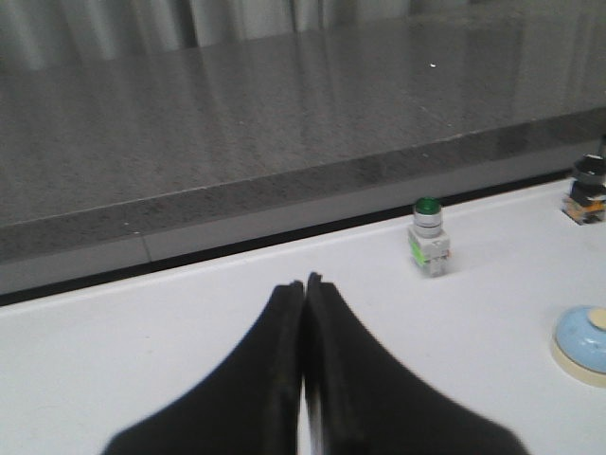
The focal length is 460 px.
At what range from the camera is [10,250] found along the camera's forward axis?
474 mm

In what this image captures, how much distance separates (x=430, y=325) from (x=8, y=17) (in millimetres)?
986

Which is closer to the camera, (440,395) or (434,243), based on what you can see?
(440,395)

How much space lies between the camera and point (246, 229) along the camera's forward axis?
21.37 inches

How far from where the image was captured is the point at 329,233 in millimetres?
559

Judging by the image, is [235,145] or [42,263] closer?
[42,263]

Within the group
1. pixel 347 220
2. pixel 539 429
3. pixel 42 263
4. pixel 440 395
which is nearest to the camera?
pixel 440 395

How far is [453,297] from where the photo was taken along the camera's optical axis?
17.74 inches

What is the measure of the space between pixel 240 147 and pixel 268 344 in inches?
19.42

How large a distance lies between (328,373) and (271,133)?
0.53m

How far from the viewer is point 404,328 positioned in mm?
425

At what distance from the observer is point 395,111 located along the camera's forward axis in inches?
23.94

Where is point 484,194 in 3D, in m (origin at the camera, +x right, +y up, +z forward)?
(0.231, 0.015, 0.597)

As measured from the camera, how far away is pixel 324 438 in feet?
0.23

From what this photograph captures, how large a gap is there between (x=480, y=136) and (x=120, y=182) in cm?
40.7

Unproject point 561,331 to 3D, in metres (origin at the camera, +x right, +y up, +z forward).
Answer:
(0.206, -0.100, 0.375)

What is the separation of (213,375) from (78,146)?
621mm

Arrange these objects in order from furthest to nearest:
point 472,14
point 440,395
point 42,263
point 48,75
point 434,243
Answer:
point 472,14 > point 48,75 > point 42,263 > point 434,243 > point 440,395

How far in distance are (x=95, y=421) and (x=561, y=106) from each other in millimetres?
587

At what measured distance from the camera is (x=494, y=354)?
15.39 inches

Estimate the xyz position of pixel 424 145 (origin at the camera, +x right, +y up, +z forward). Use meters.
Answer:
(0.135, 0.068, 0.520)

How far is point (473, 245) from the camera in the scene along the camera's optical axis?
1.672ft
